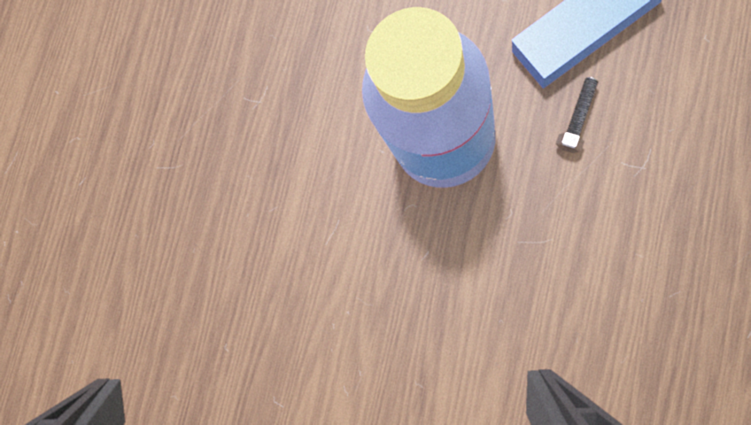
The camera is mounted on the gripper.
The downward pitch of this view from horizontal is 74°.
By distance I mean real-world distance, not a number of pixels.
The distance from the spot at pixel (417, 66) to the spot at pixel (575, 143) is 10 cm.
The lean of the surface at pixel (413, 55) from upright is 90°.
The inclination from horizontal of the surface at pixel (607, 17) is 0°.
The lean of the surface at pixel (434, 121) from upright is 27°.
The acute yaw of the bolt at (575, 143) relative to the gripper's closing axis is 68°.
